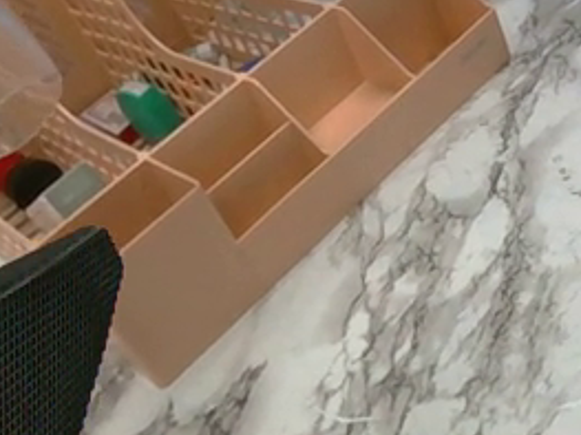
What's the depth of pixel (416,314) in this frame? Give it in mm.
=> 522 mm.
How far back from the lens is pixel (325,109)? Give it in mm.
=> 653 mm.
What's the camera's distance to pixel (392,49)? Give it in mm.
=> 673 mm.
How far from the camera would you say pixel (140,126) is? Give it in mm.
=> 759 mm.
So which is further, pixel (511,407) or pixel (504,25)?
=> Pixel (504,25).
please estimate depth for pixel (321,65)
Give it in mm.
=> 639 mm.
